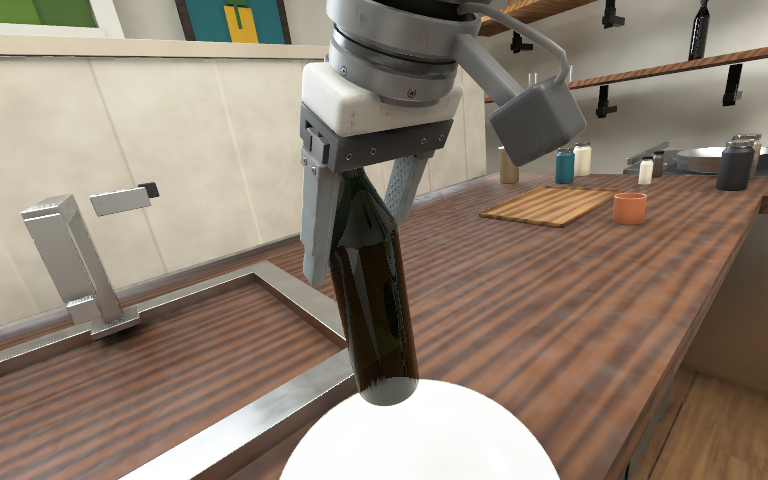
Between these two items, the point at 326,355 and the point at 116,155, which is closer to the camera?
the point at 326,355

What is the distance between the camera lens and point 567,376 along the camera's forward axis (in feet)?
1.496

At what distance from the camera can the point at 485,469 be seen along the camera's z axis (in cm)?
34.6

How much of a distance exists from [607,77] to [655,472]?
1830mm

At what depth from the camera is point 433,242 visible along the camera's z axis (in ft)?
3.362

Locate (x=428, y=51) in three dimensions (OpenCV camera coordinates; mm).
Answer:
(18, -76, 134)

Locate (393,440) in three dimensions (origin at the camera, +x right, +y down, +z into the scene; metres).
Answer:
(0.011, 0.235, 0.392)

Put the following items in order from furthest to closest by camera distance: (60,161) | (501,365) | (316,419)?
(60,161), (501,365), (316,419)

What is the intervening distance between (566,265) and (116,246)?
3.743 feet

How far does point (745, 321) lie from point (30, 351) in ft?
7.614

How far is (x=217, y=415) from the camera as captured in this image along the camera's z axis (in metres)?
0.471

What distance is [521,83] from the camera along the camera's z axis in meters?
2.800

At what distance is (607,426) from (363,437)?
0.280m

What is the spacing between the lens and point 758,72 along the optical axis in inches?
71.50

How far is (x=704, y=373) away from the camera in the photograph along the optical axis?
5.104 feet

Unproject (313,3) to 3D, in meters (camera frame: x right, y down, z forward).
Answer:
(-0.438, -1.470, 2.076)

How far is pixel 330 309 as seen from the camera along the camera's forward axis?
654 millimetres

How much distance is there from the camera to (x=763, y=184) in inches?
45.15

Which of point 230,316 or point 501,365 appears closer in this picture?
point 501,365

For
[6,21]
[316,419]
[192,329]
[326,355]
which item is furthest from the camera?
[6,21]

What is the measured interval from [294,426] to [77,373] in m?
0.486

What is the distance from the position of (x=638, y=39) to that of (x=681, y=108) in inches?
20.56

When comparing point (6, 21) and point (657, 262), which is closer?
point (657, 262)
